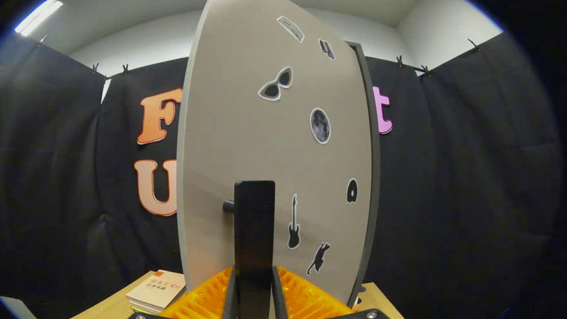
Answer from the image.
Estimate the camera's range to the spot at column 434, row 163. Roughly is fine.

Roughly 16 centimetres

How far from the spot at column 128, row 279 is the spot at column 377, row 80? Roughly is fine.

Roughly 32 centimetres

How far is the spot at column 128, row 279 from me, looking through this camera? Roughly is fine.

Roughly 12 centimetres

